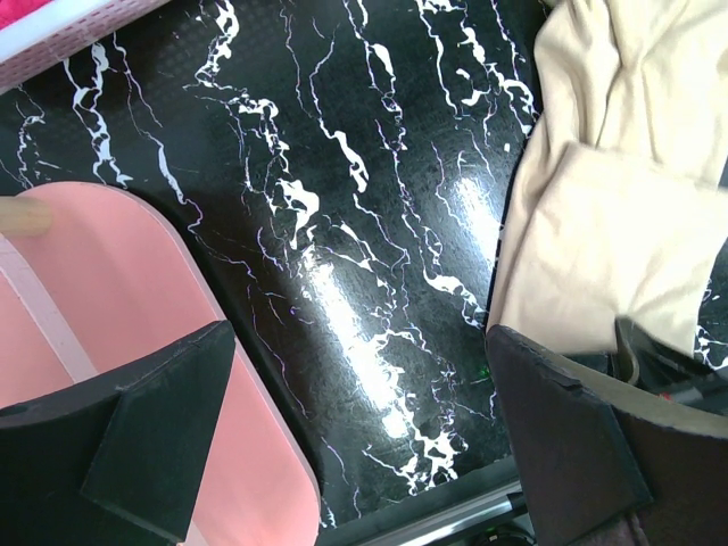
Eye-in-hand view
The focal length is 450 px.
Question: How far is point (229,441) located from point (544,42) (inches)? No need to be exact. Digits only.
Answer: 16

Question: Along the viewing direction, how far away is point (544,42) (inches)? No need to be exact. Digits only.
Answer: 13

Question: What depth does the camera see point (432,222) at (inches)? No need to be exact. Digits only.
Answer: 15

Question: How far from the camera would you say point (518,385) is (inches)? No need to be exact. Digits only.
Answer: 5

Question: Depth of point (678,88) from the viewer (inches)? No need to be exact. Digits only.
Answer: 12

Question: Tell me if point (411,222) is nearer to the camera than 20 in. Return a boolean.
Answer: true

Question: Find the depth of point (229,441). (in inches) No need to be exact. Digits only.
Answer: 15

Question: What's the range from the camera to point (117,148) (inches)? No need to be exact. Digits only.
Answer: 14

